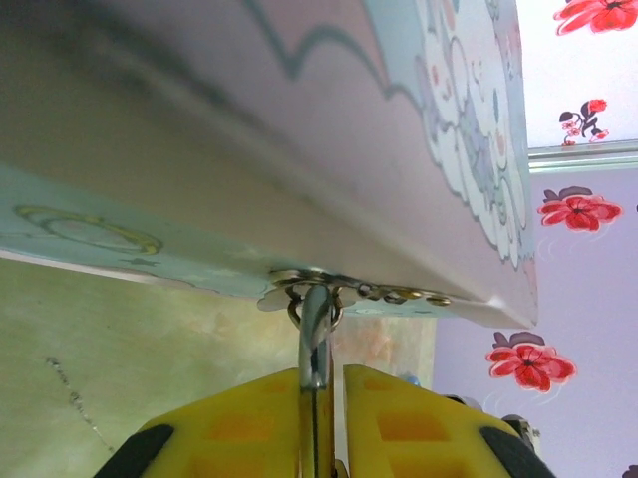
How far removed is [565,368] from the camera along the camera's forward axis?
0.579m

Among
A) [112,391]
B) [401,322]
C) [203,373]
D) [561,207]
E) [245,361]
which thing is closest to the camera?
[112,391]

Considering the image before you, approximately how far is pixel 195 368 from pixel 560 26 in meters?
0.600

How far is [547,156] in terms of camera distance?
0.703 metres

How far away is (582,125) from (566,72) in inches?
5.02

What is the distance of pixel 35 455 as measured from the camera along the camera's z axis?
85mm

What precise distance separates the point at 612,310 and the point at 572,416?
172 mm

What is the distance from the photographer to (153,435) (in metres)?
0.060

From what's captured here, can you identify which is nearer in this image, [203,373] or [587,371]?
[203,373]

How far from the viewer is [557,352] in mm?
592

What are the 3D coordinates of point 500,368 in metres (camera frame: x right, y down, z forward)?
(0.285, 0.204, 0.610)

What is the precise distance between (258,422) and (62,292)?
58 millimetres

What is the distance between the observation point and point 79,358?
9.4 centimetres

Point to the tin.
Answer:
(249, 149)

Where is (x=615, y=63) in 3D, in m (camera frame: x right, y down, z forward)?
(0.406, -0.240, 0.531)

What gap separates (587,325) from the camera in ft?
1.941

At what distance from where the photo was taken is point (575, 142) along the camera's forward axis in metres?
0.678

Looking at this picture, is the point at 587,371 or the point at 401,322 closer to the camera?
the point at 401,322
